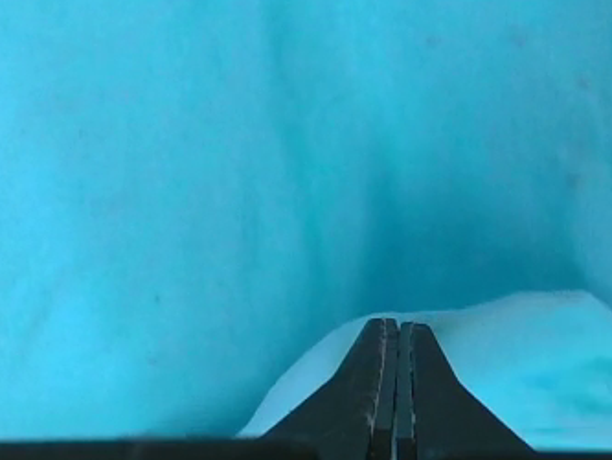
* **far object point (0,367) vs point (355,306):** point (0,367)
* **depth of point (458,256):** 297 millimeters
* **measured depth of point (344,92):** 302 millimeters
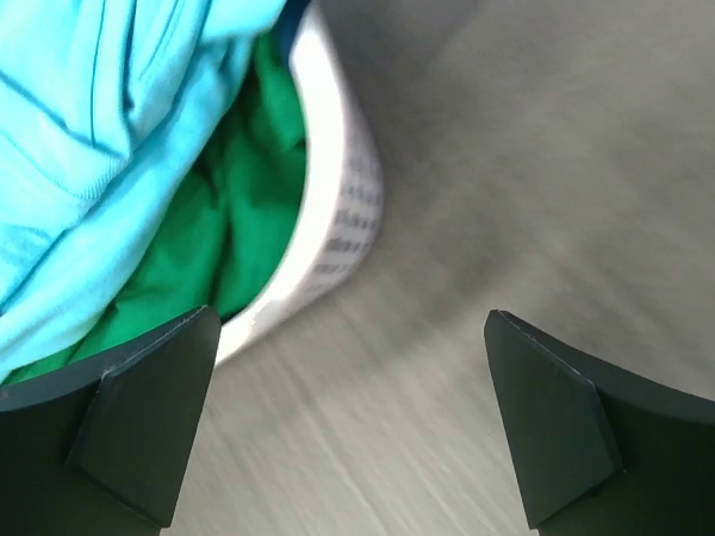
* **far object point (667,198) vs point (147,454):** point (667,198)
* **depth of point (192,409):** 129 millimeters
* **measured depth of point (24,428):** 65 millimeters
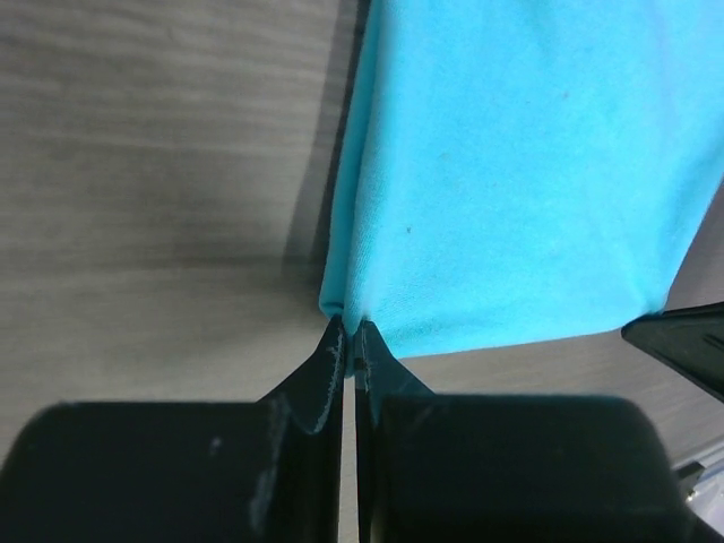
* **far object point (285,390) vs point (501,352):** point (501,352)
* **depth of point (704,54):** 188 millimeters
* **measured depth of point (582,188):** 188 millimeters
